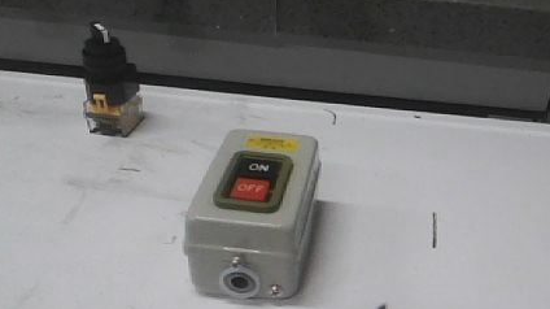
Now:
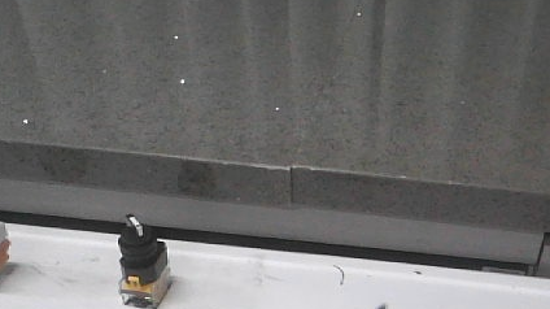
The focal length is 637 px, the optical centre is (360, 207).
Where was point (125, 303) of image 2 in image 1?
[91, 131]
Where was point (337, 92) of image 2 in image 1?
out of view
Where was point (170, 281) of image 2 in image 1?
[143, 115]
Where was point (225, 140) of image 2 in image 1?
out of view
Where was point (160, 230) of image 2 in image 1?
[132, 75]
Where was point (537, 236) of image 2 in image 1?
[549, 75]
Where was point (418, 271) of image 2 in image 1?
[417, 116]
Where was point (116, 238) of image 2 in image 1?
[83, 81]
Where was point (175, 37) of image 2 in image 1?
out of view
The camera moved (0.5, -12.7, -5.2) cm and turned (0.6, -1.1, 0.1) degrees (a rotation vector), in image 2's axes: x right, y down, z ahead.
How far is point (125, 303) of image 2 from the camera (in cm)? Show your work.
Match in image 1: (91, 131)
Lens distortion: small
With the camera's turn undone = (91, 131) rotated by (-0.6, 1.1, -0.1) degrees = (105, 139)
Shift in y = 139 - 303 = -164 px
Pixels from centre = 139 - 207 = -68 px
Depth = (focal length × move down - pixels from centre × move ahead) / shift = (637 × (-12.7) - (-68) × (-5.2)) / (-164) = (-8089.9 - 353.6) / (-164) = -8443.5 / (-164) = 51.5 cm
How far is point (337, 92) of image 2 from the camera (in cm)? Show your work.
Match in image 1: out of view, so can't triangulate
Estimated depth ≈ 66.3 cm
